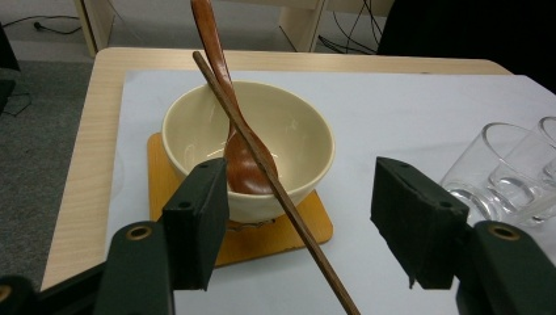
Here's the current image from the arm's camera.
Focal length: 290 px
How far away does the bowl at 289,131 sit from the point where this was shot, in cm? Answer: 25.2
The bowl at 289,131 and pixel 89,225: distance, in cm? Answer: 17.8
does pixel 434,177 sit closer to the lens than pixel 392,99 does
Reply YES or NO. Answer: YES
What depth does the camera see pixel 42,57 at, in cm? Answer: 139.0
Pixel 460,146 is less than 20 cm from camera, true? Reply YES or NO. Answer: NO
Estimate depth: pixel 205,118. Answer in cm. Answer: 23.5
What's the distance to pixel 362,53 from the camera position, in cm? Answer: 211.9
